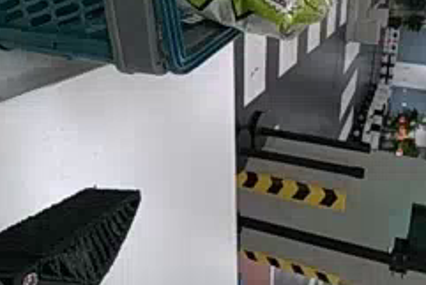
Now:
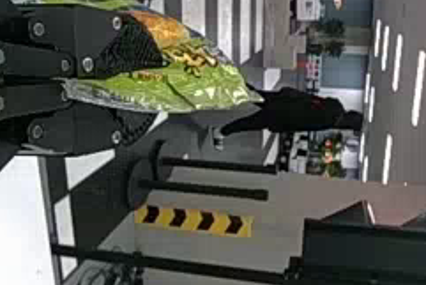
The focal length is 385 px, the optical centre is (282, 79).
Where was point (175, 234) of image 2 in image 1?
[272, 201]
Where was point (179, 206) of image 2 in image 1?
[275, 174]
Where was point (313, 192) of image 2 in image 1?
[405, 173]
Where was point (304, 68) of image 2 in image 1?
[382, 41]
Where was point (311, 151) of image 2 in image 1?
[385, 126]
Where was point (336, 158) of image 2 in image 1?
[410, 136]
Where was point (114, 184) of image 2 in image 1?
hidden
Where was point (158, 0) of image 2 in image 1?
out of view
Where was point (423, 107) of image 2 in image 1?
out of view
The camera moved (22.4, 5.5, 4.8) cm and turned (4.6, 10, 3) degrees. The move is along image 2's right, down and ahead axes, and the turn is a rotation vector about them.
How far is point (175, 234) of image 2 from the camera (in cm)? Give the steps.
Match in image 1: (272, 201)
Lens distortion: small
With the camera's turn undone = (272, 201) rotated by (-4.6, -10, -3) degrees = (210, 241)
Shift in x = 210 - 175 = 35 px
Pixels from centre = 210 - 282 = -72 px
Depth = (focal length · move right - pixels from centre · move ahead) / shift = (385 · 22.4 - (-72) · 4.8) / 35 = (8624 - (-345.6)) / 35 = 8969.6 / 35 = 256.3 cm
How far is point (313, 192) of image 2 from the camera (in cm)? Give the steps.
Match in image 1: (405, 173)
Lens distortion: small
With the camera's turn undone = (405, 173) rotated by (-4.6, -10, -3) degrees = (341, 197)
Shift in x = 341 - 313 = 28 px
Pixels from centre = 341 - 282 = 59 px
Depth = (focal length · move right - pixels from centre · move ahead) / shift = (385 · 22.4 - 59 · 4.8) / 28 = (8624 - 283.2) / 28 = 8340.8 / 28 = 297.9 cm
